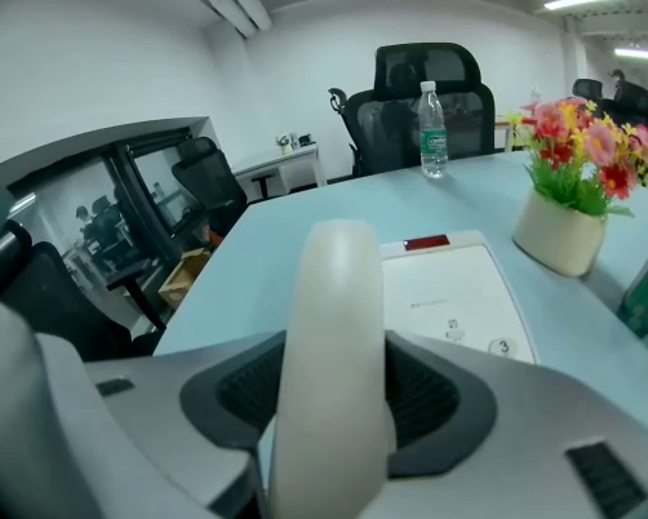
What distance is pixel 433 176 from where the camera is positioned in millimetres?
422

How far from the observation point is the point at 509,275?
18.1 centimetres

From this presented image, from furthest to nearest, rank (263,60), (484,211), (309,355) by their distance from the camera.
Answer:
(263,60) → (484,211) → (309,355)

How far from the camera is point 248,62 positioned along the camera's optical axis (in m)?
1.741

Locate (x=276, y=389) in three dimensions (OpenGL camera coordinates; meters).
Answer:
(-0.023, -0.064, -0.088)

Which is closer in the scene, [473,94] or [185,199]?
[473,94]

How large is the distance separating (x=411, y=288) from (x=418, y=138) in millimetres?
552

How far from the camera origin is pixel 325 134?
7.889ft

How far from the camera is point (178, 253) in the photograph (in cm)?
147.7

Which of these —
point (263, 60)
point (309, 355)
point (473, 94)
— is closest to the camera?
point (309, 355)

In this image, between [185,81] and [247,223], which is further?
[185,81]

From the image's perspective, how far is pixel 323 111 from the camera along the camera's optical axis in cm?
220.7

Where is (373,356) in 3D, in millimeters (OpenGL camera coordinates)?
(21, -43, -81)

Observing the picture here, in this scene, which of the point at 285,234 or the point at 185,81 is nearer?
the point at 285,234

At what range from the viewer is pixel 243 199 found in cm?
162.9

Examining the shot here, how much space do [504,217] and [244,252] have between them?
19.18 inches

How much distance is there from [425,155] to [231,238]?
0.519 metres

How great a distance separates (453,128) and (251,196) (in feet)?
7.060

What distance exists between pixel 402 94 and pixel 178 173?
1523mm

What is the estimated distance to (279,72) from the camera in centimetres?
187.1

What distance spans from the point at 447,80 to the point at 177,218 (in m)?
2.191

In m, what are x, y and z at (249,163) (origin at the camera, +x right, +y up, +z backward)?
(-0.797, 0.990, -1.838)

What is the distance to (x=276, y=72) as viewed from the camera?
1.871 m
